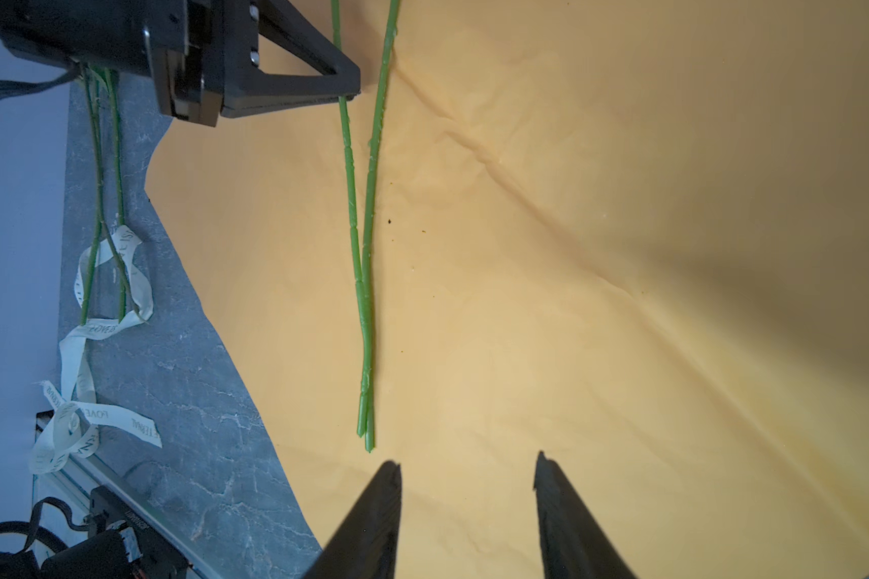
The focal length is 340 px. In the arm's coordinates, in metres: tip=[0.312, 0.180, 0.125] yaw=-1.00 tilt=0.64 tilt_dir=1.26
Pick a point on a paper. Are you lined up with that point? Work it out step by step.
Paper: pixel (663, 242)
Going straight down, the gripper lands at: (547, 382)
Gap right in the image ≈ 0.058 m
Gap up in the image ≈ 0.071 m
Image right, in the arm's axes = (cos(yaw), sin(yaw)) = (cos(-1.00), sin(-1.00)) = (0.540, -0.841)
Image up, in the arm's axes = (-sin(yaw), cos(yaw)) = (0.841, 0.540)
Move = gap right × image right + gap up × image up = 0.058 × (0.540, -0.841) + 0.071 × (0.841, 0.540) = (0.091, -0.010) m
New position = tip + move = (0.312, 0.180) + (0.091, -0.010) = (0.403, 0.170) m
Distance to move = √(0.091² + (-0.010)²) = 0.092 m
Lined up (within 0.02 m)? 0.092 ≥ 0.02, so no
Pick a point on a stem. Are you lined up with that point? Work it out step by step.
Stem: pixel (372, 178)
Going straight down, the gripper lands at: (547, 382)
Gap right in the image ≈ -0.121 m
Gap up in the image ≈ 0.124 m
Image right, in the arm's axes = (cos(yaw), sin(yaw)) = (cos(-1.00), sin(-1.00)) = (0.540, -0.841)
Image up, in the arm's axes = (-sin(yaw), cos(yaw)) = (0.841, 0.540)
Move = gap right × image right + gap up × image up = -0.121 × (0.540, -0.841) + 0.124 × (0.841, 0.540) = (0.039, 0.169) m
New position = tip + move = (0.312, 0.180) + (0.039, 0.169) = (0.351, 0.349) m
Distance to move = √(0.039² + 0.169²) = 0.173 m
Lined up (within 0.02 m)? 0.173 ≥ 0.02, so no
